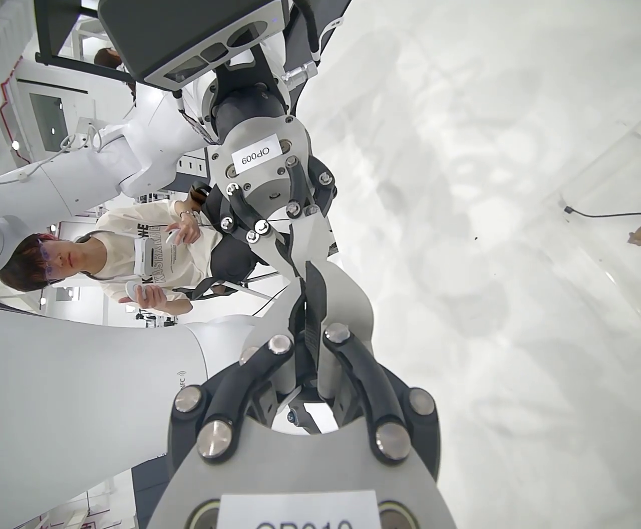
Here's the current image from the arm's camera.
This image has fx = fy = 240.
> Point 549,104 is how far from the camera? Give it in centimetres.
about 15.4 cm
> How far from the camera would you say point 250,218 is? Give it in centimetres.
about 15.6 cm
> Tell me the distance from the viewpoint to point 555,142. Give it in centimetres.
about 15.3 cm
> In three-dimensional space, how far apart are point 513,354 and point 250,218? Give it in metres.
about 0.219 m
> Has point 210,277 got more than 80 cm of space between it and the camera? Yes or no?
yes
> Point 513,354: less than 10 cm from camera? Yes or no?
no
